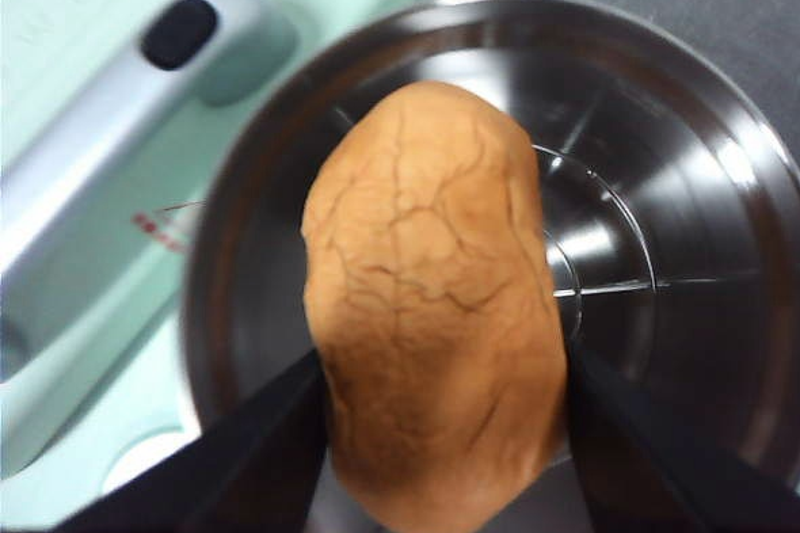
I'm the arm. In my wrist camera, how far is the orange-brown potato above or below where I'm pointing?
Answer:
20mm up
